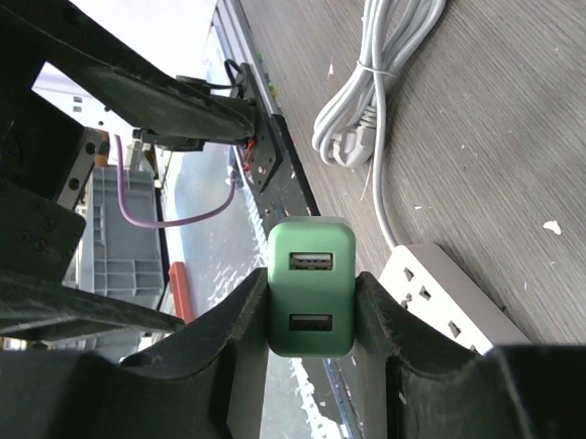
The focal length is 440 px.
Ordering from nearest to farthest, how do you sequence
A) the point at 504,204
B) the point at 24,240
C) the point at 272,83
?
the point at 24,240
the point at 504,204
the point at 272,83

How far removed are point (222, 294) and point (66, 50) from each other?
1.851 feet

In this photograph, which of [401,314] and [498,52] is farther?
[498,52]

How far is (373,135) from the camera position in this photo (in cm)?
35.4

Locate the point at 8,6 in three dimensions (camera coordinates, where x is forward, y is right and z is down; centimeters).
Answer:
(16.1, -10.0, -7.6)

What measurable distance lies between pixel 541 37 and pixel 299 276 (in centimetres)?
21.5

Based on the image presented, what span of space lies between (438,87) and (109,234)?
3.482ft

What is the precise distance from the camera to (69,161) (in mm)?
218

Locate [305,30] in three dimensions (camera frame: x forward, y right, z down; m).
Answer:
(0.487, 0.015, -0.210)

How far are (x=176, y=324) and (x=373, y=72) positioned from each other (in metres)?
0.241

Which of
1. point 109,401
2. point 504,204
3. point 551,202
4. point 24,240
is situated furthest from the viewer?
point 504,204

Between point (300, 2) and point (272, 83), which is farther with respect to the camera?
point (272, 83)

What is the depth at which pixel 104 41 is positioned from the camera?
176 mm

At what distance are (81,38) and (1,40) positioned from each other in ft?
0.101

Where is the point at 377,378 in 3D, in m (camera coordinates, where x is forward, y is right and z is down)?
(0.081, 0.016, 0.030)

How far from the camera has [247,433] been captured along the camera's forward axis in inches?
3.79

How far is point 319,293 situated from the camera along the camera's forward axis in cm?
12.3

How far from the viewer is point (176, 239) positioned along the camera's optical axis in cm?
100.3

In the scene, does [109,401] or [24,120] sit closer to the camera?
[109,401]

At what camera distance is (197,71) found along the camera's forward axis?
872mm

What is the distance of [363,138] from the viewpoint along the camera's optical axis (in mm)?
351

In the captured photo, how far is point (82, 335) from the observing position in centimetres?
19.4

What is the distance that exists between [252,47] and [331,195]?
31.0cm
